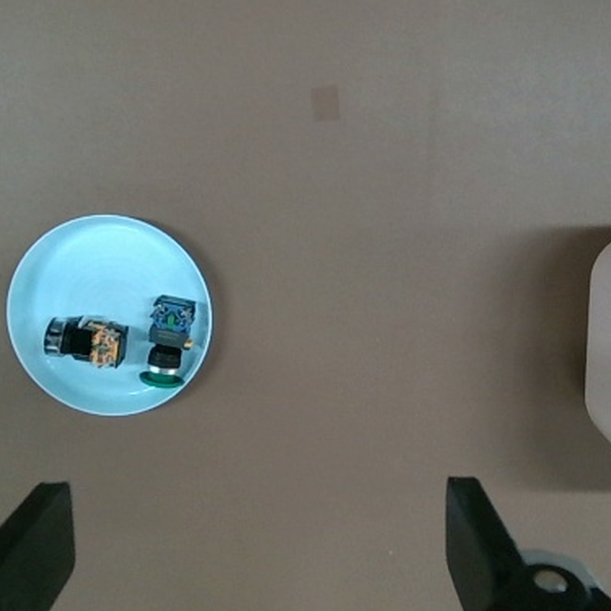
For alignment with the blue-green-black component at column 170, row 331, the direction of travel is left.
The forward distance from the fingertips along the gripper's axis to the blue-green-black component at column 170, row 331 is 15.5 inches.
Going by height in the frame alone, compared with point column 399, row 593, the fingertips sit higher.
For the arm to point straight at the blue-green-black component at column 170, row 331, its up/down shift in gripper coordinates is 1.6 inches down.
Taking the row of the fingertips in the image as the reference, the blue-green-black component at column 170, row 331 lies above it.
